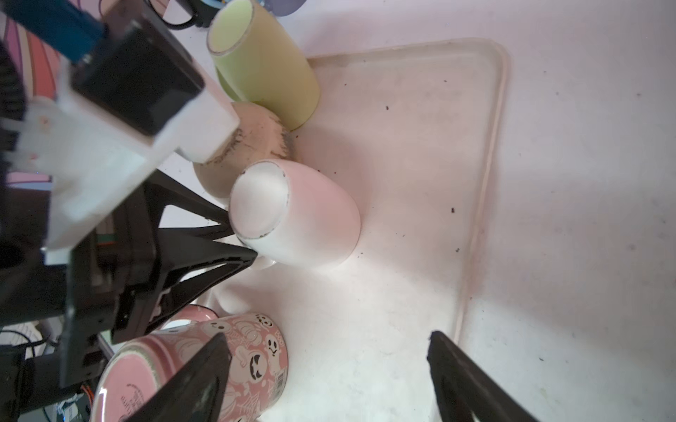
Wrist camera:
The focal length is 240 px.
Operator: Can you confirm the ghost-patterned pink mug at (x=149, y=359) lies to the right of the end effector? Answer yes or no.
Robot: no
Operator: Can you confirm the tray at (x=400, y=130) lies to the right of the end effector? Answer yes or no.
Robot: yes
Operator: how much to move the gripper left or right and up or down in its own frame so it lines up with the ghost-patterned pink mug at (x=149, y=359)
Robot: left: 4.2in, down: 2.2in
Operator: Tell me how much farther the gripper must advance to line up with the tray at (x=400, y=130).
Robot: 7.0in
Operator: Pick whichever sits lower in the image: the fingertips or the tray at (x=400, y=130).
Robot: the fingertips
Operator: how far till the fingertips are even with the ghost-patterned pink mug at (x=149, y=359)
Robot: 1.2in
